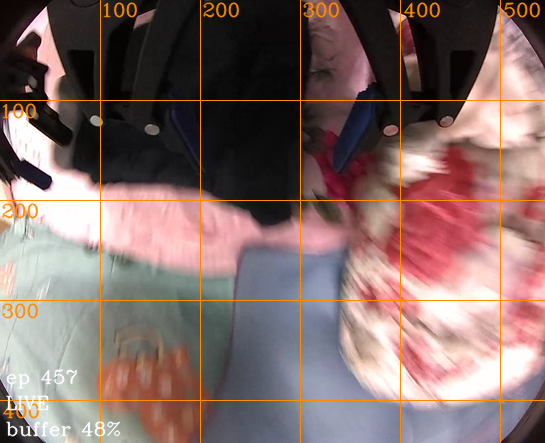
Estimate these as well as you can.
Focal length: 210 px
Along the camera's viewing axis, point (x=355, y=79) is 14.5 cm out.
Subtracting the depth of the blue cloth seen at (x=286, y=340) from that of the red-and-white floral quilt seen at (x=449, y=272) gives -11.0 cm.
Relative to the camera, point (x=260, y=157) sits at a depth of 16.1 cm.
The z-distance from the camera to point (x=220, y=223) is 23.0 cm.
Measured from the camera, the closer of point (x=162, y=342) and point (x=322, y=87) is point (x=322, y=87).
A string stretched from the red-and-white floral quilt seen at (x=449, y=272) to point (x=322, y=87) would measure 16.9 cm.
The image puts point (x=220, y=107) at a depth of 14.7 cm.
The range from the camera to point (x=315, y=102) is 16.1 cm.
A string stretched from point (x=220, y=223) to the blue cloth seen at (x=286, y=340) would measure 14.4 cm.
